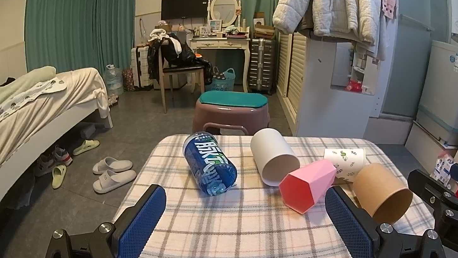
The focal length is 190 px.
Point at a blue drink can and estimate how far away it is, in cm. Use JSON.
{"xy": [209, 166], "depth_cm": 28.0}
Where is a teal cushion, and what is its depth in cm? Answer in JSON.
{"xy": [234, 99], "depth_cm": 87.0}
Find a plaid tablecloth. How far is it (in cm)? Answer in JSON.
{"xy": [239, 234], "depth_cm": 24.5}
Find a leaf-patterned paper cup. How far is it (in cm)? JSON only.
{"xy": [345, 162], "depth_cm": 32.1}
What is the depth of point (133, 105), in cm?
204.9
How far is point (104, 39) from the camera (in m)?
2.546
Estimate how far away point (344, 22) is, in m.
0.868
